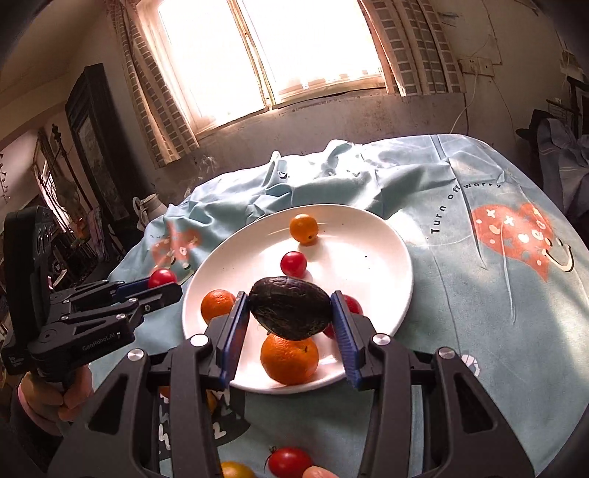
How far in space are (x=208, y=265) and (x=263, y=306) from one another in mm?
212

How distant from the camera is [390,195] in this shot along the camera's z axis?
30.7cm

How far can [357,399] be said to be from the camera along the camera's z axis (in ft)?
0.454

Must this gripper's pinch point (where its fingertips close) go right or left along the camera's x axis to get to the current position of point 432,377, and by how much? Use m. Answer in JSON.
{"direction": "right", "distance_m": 0.049}

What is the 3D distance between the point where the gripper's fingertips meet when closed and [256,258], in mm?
188

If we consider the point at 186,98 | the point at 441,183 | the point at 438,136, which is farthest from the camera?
the point at 186,98

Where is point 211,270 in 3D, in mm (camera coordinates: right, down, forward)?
(-109, 42, 292)

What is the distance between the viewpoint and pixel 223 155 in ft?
3.767

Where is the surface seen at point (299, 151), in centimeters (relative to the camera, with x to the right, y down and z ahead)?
(3.8, -43.2, 104.8)

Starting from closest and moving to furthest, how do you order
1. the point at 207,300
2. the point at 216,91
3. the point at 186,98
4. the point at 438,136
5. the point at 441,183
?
1. the point at 207,300
2. the point at 441,183
3. the point at 438,136
4. the point at 216,91
5. the point at 186,98

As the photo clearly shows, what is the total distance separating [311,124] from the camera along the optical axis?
947 millimetres

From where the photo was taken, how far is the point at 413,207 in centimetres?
28.6

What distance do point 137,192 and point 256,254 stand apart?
4.972 ft

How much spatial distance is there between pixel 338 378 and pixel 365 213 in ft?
0.648

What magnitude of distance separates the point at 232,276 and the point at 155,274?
0.121 metres

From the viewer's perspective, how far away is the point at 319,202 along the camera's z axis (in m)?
0.364

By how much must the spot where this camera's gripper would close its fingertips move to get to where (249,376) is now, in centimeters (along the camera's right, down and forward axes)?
(-3.7, 8.0, 3.6)

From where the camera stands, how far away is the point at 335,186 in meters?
0.361

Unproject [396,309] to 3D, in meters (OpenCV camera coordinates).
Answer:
(0.084, 0.056, 0.162)

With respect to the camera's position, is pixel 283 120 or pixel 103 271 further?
pixel 103 271

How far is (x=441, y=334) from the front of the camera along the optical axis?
148 mm

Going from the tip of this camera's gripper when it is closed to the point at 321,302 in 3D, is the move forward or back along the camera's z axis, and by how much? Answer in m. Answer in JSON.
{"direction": "back", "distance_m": 0.023}

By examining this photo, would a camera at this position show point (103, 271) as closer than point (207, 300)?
No

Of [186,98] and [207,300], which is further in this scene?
[186,98]

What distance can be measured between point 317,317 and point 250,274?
0.647ft

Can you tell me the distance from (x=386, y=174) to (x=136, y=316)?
374 mm

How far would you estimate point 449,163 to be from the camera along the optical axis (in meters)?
0.312
